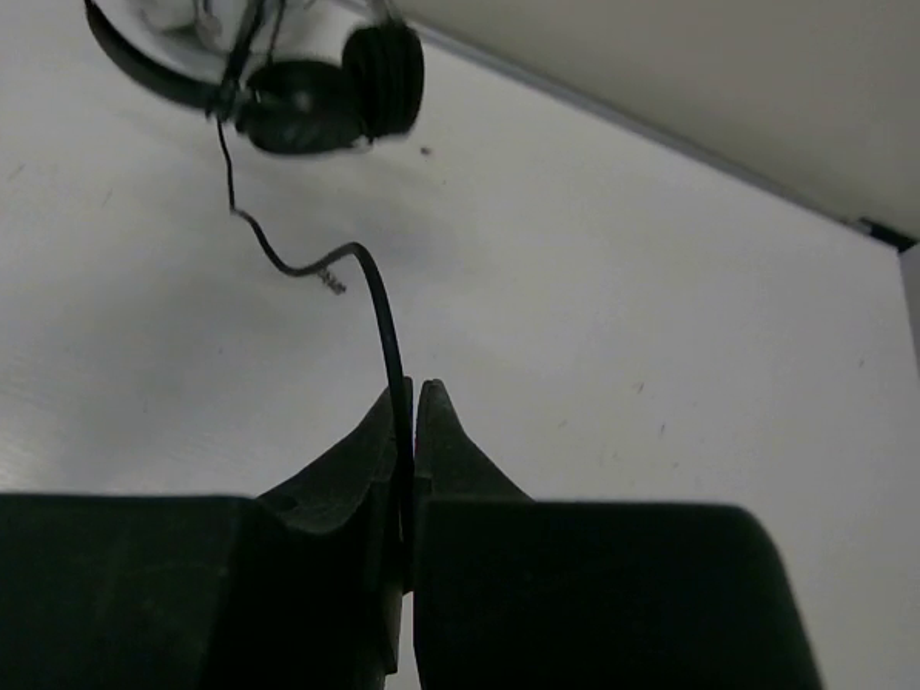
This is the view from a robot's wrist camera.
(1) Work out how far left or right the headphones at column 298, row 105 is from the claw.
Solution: Looks like 7 cm left.
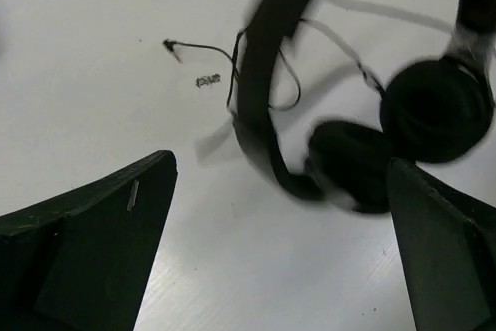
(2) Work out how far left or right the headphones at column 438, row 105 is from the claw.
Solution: Looks like 9 cm right.
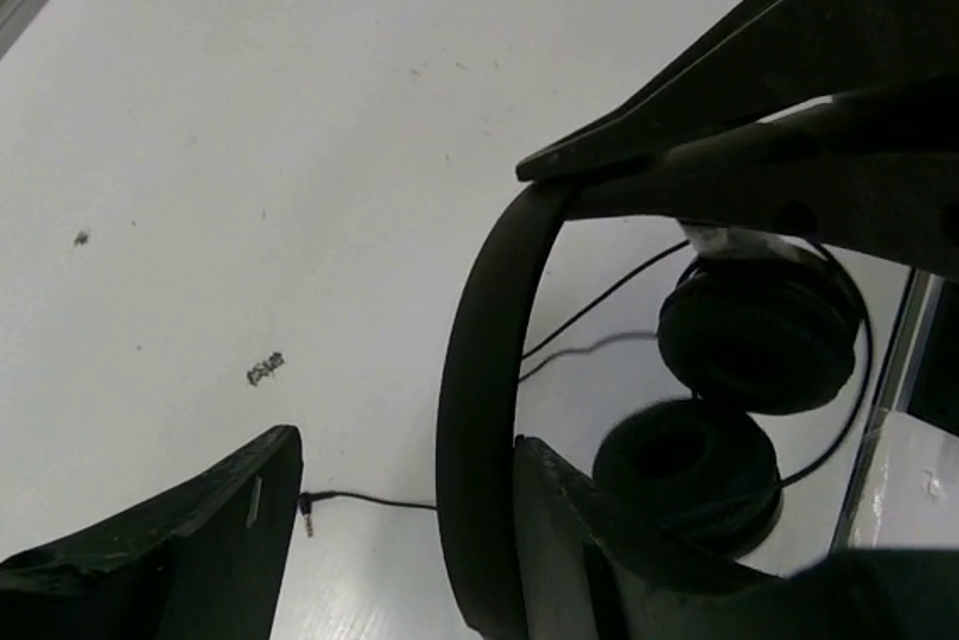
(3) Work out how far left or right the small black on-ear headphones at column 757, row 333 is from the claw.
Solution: Looks like 12 cm right.
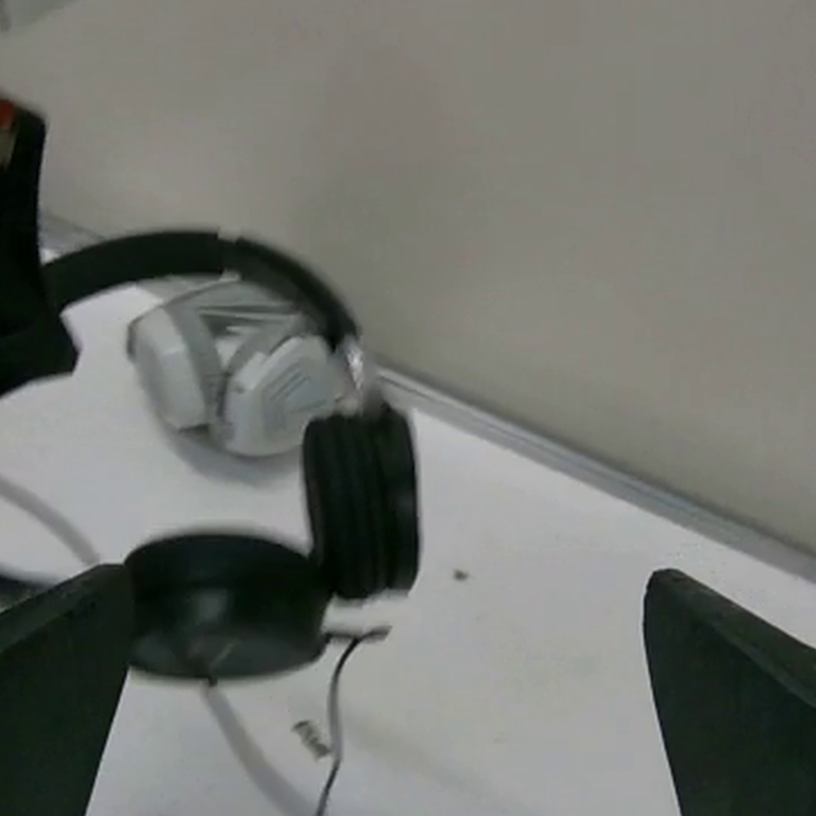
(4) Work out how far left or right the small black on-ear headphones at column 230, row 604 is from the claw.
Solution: Looks like 5 cm left.
